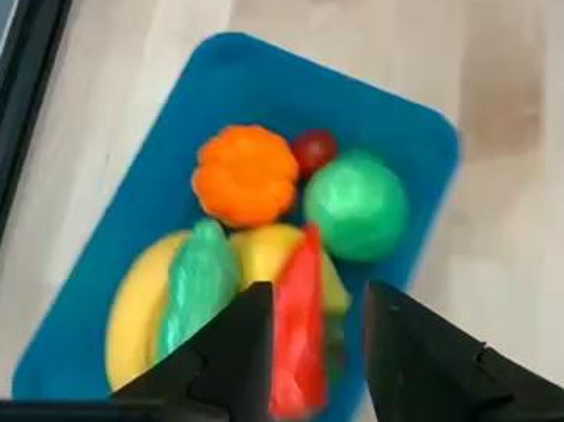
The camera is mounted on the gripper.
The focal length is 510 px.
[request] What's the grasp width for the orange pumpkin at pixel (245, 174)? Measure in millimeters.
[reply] 50 mm
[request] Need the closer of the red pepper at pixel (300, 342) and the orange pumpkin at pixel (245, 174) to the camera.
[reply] the red pepper
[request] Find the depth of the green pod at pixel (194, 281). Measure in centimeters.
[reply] 21.1 cm
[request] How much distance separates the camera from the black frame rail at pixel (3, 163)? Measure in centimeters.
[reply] 26.3 cm
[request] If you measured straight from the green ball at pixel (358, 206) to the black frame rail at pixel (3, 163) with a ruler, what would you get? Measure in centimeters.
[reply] 18.4 cm
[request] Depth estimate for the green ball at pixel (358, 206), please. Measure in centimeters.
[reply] 22.4 cm
